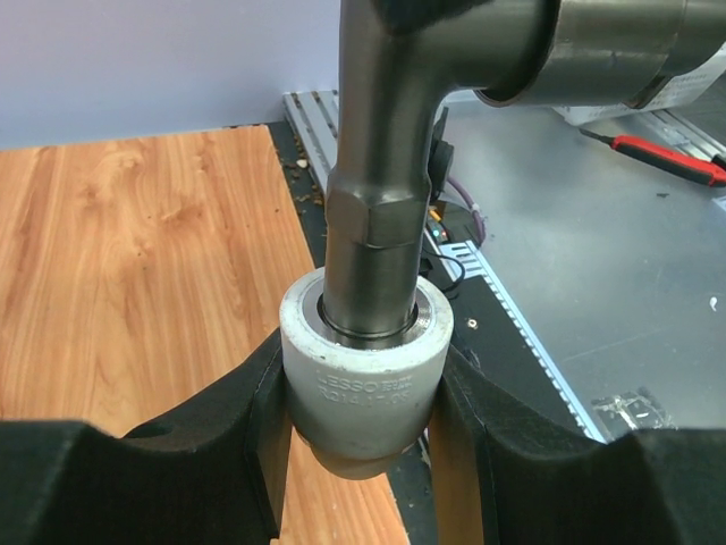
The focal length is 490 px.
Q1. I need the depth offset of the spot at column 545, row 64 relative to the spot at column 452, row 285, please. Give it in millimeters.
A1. around -374 mm

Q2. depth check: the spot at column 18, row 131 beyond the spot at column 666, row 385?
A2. yes

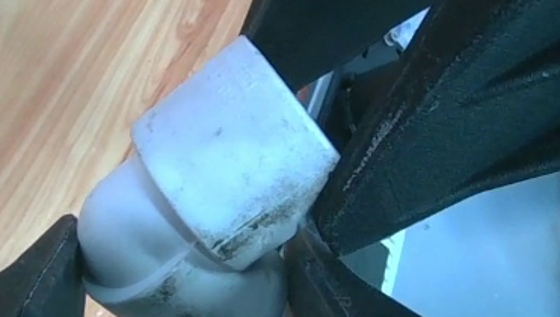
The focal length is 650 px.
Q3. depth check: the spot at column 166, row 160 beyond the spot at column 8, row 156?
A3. no

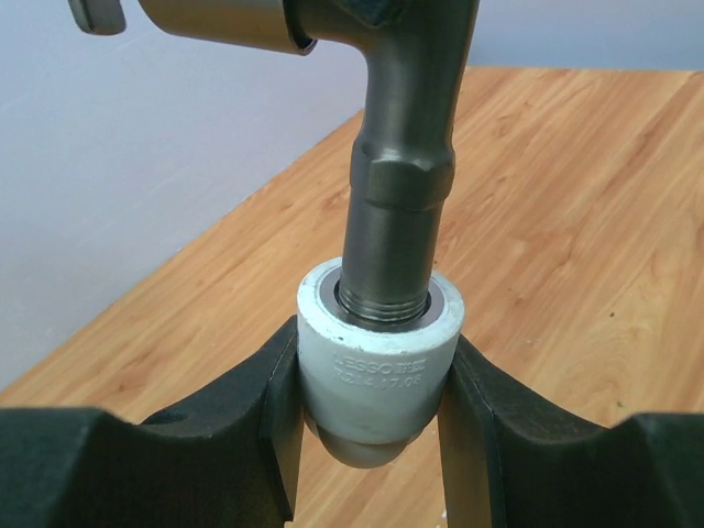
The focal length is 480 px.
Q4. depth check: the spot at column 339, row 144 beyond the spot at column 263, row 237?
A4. yes

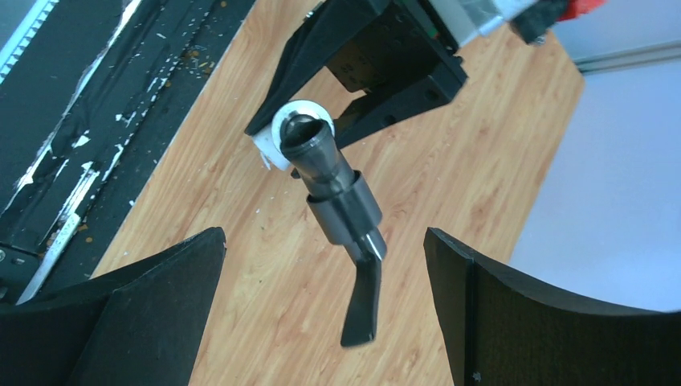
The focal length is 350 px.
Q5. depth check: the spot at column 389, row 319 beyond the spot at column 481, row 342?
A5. yes

